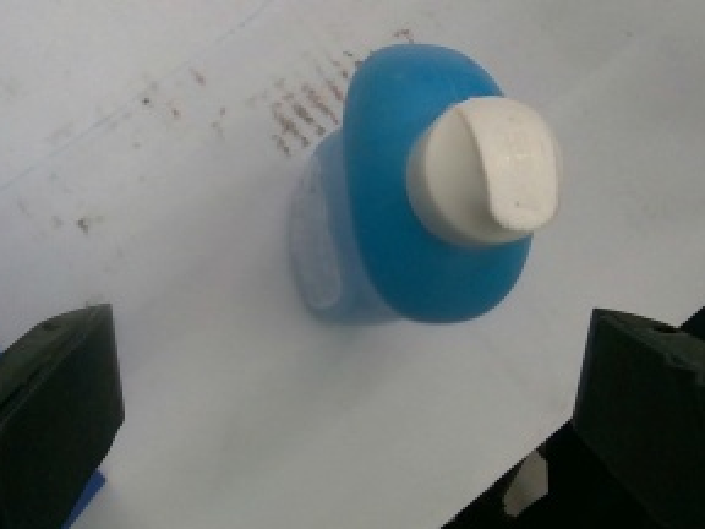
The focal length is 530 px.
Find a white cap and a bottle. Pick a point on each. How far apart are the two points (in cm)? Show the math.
White cap: at (483, 177), depth ≈ 10.8 cm
Bottle: at (424, 202), depth ≈ 12.0 cm
Difference in the image plane ≈ 1.0 cm
Depth difference = 12.0 − 10.8 = 1.2 cm
Total distance = √(difference in the image plane² + depth difference²) = √(1.0² + 1.2²) = 1.6 cm
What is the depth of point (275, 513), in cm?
29.7
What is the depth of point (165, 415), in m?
0.290
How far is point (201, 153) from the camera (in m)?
0.295
